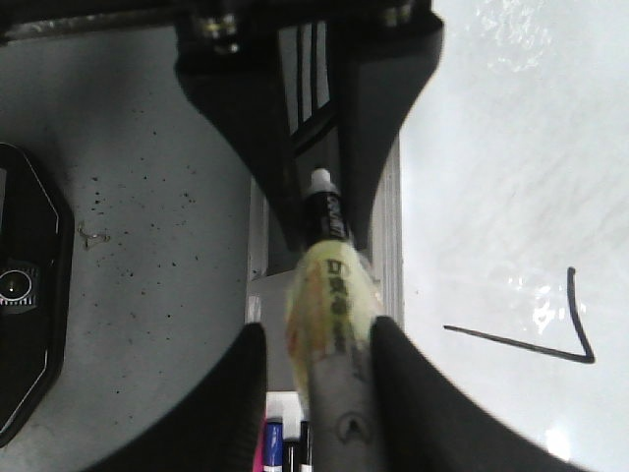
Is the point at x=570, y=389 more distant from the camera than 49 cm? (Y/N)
N
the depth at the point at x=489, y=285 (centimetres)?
25.4
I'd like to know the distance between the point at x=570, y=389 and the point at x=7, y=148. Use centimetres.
90.9
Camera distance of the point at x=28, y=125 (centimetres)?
99.3
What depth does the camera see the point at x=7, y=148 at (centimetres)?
82.9
